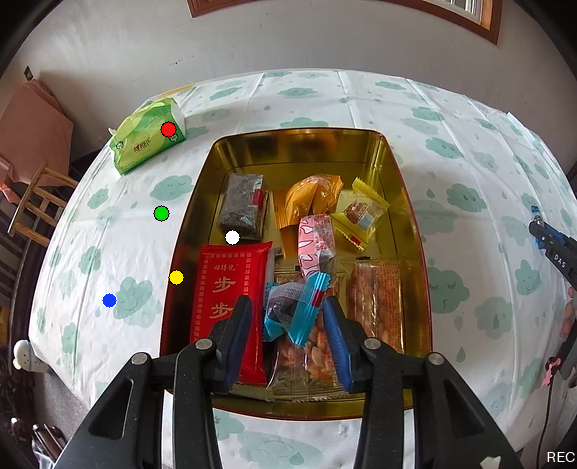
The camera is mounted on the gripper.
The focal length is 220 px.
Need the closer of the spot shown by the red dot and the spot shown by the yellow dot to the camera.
the spot shown by the yellow dot

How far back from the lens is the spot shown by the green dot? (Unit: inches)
9.4 in

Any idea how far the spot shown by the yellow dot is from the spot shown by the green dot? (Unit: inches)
5.1 in

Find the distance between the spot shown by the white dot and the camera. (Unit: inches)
7.8 in

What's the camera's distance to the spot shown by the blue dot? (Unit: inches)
7.7 in

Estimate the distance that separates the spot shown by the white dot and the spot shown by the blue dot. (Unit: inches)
6.9 in

